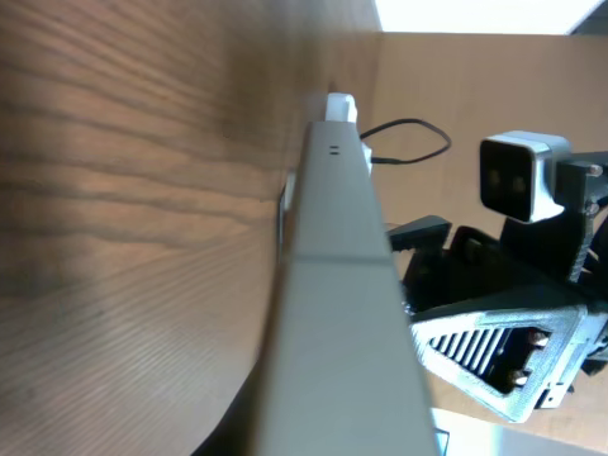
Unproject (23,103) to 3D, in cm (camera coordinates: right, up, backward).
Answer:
(-8.8, 3.9, -12.8)

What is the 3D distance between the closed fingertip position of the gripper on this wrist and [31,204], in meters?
0.11

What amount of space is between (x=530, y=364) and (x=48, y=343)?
0.20 meters

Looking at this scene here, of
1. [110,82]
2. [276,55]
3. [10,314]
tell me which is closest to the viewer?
[10,314]

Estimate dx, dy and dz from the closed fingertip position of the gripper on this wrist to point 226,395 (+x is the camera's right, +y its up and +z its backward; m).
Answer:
(-0.062, -0.102, -0.236)

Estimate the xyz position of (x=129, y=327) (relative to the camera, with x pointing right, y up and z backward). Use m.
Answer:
(-0.084, -0.048, -0.198)

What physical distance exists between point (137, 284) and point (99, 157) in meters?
0.07

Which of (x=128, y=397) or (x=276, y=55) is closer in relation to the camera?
(x=128, y=397)

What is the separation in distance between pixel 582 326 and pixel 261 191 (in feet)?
0.78

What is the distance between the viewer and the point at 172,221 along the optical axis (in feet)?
0.72

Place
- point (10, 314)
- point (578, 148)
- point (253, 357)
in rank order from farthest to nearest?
point (578, 148) > point (253, 357) > point (10, 314)

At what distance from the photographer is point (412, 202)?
0.90 m

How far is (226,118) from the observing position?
0.26 metres

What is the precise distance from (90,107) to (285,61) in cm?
22.6

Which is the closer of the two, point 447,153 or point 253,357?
point 253,357

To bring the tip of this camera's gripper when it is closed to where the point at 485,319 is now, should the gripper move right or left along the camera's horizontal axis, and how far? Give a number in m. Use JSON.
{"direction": "right", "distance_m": 0.077}

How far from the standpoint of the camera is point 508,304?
177 millimetres

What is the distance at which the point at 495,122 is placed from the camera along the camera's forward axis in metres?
0.83

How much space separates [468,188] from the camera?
0.86 meters

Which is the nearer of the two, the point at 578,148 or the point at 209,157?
the point at 209,157

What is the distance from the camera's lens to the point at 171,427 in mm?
253

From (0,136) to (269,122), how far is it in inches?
8.94

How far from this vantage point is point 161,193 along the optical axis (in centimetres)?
20.5

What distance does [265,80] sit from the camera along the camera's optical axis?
31.1cm

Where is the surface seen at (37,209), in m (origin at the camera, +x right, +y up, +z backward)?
(-0.090, 0.006, -0.139)

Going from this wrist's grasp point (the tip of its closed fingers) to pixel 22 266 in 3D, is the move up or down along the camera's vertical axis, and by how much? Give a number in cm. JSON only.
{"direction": "up", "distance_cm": 2.1}

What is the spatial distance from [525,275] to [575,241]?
3.1cm
